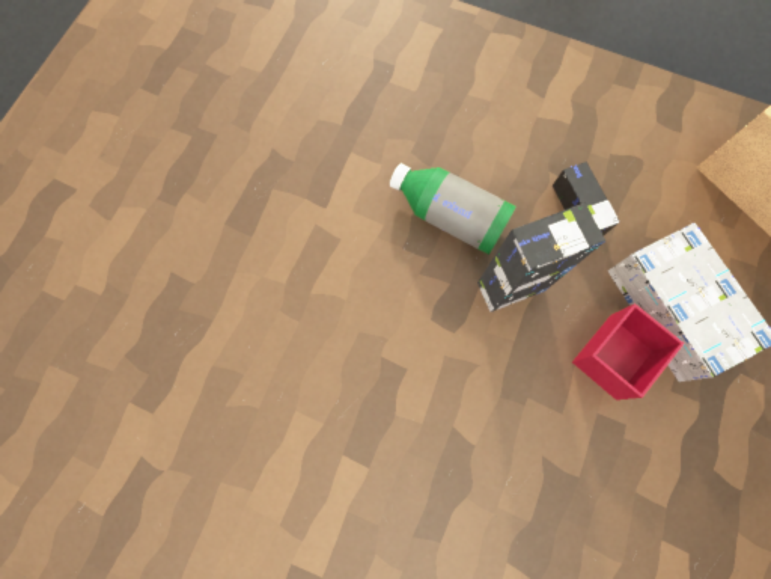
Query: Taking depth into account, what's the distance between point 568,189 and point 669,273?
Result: 15cm
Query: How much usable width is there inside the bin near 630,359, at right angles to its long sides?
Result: 6cm
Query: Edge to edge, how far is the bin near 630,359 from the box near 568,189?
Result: 9cm
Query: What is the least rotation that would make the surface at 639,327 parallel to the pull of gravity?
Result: 1 degree
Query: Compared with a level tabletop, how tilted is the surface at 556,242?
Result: 0 degrees
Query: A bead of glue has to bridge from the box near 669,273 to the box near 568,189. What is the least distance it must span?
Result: 4cm
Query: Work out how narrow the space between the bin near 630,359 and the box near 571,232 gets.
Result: 8cm
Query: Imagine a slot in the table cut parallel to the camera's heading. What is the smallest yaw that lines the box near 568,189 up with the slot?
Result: 20 degrees
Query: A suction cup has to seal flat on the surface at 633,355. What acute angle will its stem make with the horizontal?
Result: 90 degrees
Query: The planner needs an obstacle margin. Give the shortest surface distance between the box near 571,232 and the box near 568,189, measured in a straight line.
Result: 7cm
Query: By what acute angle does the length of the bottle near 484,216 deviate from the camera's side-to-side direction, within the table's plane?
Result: 30 degrees
